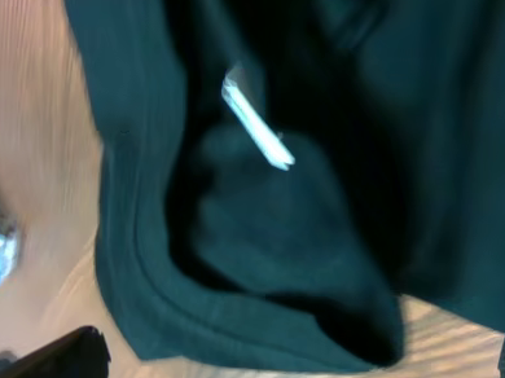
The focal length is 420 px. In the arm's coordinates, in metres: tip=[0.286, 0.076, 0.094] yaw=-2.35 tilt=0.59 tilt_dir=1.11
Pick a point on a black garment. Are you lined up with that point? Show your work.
Black garment: pixel (403, 57)
Going straight down, the gripper lands at: (440, 165)
Offset right in the picture ≈ -0.021 m
Offset up in the picture ≈ 0.038 m
Picture right, in the arm's axes = (cos(yaw), sin(yaw)) = (cos(-2.35), sin(-2.35)) = (-0.703, -0.711)
Picture up, in the arm's axes = (-sin(yaw), cos(yaw)) = (0.711, -0.703)
Move = offset right × picture right + offset up × picture up = -0.021 × (-0.703, -0.711) + 0.038 × (0.711, -0.703) = (0.042, -0.012) m
Target = tip + move = (0.286, 0.076) + (0.042, -0.012) = (0.328, 0.064) m
Distance to move = √(0.042² + (-0.012)²) = 0.044 m
Lined up (within 0.02 m)? 0.044 ≥ 0.02, so no
